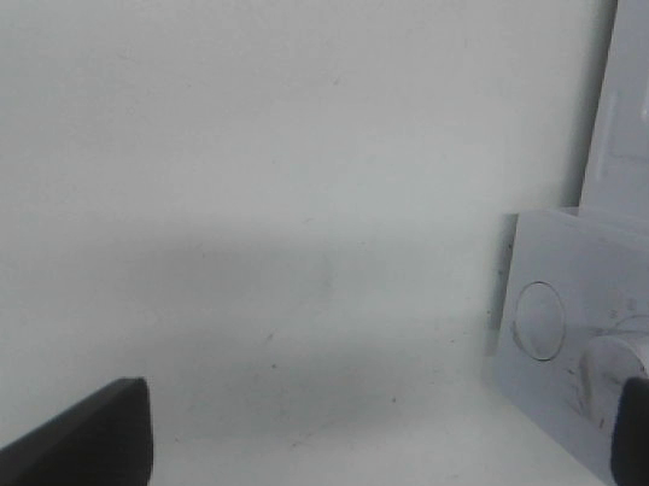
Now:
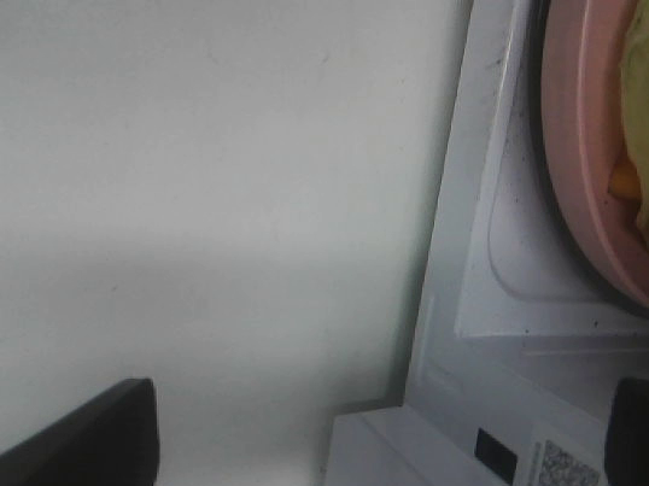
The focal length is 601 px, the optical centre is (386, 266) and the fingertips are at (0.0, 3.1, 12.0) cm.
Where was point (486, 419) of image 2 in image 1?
out of view
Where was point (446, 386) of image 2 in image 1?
[632, 170]
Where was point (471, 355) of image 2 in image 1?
out of view
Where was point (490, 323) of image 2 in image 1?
out of view
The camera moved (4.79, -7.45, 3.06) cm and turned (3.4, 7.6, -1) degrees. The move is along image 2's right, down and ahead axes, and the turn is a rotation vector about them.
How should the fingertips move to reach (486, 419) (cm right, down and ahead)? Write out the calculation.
Same point in image 1: out of view, so can't triangulate
Depth by eye: about 22.7 cm
Right of the camera = (x - centre x) * depth / focal length = (486 - 386) * 22.7 / 601 = 3.8 cm
Down from the camera = (y - centre y) * depth / focal length = (419 - 266) * 22.7 / 601 = 5.8 cm
From the fingertips = (right, down, depth) - fingertips = (3.8, 5.8, 22.7) - (0.0, 3.1, 12.0) = (3.8, 2.7, 10.7) cm
Between the fingers? no
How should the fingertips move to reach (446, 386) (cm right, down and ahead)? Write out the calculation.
Same point in image 1: (632, 170)
Lens distortion: small
Without the rotation = (632, 170) rotated by (-3.4, -7.6, 1) degrees = (543, 213)
Parallax in y = 213 - 386 = -173 px
Pixels from centre = 213 - 266 = -53 px
Depth = (focal length * move down - pixels from centre * move ahead) / parallax = (601 * (-7.45) - (-53) * 3.06) / (-173) = (-4477.45 - (-162.18)) / (-173) = -4315.27 / (-173) = 24.9 cm
Right of the camera = (x - centre x) * depth / focal length = (446 - 386) * 24.9 / 601 = 2.5 cm
Down from the camera = (y - centre y) * depth / focal length = (386 - 266) * 24.9 / 601 = 5.0 cm
From the fingertips = (right, down, depth) - fingertips = (2.5, 5.0, 24.9) - (0.0, 3.1, 12.0) = (2.5, 1.9, 12.9) cm
Between the fingers? no
